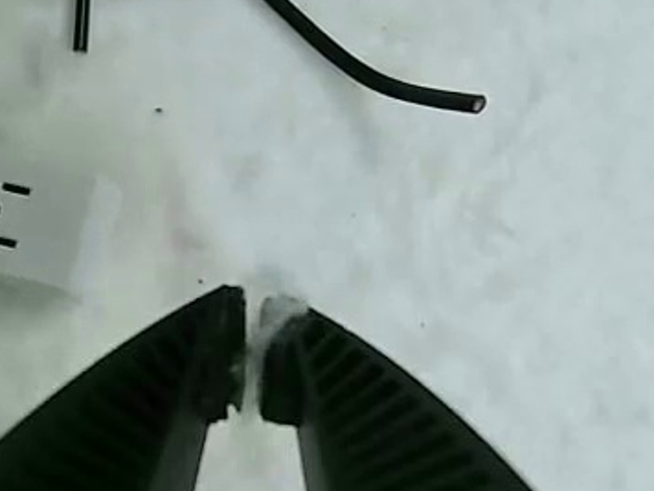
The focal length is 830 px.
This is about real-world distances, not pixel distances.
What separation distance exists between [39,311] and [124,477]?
115 millimetres

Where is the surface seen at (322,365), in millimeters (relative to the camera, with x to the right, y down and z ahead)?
(-1, 17, 121)

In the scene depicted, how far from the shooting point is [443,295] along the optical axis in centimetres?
20.6

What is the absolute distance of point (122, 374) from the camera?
115 mm

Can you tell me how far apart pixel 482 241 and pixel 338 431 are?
11.1cm

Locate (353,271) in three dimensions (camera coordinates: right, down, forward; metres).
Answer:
(0.007, 0.006, 0.205)

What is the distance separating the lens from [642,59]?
21.5 centimetres

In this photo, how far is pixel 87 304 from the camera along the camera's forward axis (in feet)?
0.655

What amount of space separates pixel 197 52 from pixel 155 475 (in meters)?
0.136

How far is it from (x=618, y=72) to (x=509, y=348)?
3.01 inches

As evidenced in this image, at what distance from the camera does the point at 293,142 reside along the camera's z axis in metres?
0.207

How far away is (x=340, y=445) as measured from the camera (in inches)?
4.07

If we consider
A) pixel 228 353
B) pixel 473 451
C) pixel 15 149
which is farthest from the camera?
pixel 15 149

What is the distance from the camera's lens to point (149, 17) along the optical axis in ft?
0.680

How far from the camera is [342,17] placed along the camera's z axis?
8.30 inches

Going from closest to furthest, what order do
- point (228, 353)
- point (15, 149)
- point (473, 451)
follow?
point (473, 451) → point (228, 353) → point (15, 149)

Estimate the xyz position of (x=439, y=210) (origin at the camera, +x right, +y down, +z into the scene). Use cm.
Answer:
(2.8, -0.9, 20.8)

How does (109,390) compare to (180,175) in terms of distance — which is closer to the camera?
(109,390)

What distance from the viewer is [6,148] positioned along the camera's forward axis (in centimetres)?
20.2

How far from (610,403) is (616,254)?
0.120 ft

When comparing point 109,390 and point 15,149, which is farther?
point 15,149
